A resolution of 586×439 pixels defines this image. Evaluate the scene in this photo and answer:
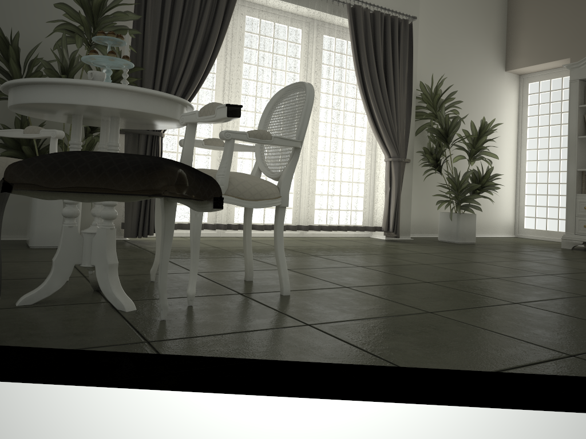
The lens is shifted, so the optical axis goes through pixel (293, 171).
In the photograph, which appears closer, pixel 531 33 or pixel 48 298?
pixel 48 298

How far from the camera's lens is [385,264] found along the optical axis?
3.65 meters

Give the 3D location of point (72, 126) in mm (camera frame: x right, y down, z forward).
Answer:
(-883, -181, 2021)

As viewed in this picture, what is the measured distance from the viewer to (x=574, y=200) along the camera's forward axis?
5945 mm

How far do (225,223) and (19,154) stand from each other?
189 centimetres

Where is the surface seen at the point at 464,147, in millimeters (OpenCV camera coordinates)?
(2439, -349, 7166)

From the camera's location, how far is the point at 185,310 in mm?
1965

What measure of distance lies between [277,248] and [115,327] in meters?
0.88

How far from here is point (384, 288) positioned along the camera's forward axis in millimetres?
2685

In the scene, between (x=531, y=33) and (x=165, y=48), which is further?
(x=531, y=33)

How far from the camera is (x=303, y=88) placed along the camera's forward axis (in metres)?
2.56

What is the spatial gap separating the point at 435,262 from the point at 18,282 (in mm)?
2877

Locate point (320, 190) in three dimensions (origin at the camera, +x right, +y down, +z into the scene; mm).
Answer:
(297, 196, 5410)

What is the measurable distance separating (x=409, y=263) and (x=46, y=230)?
265cm

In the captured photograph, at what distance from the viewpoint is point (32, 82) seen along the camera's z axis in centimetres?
174

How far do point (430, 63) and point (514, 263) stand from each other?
349 cm

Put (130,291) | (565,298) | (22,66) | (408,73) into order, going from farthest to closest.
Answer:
(408,73), (22,66), (565,298), (130,291)

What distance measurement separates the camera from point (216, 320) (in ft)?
6.04

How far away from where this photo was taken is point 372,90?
5.55 meters

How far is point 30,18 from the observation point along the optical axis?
4093mm

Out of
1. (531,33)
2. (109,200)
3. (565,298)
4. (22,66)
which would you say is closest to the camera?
(109,200)

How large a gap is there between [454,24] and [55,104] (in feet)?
21.0

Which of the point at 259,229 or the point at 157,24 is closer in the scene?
the point at 157,24
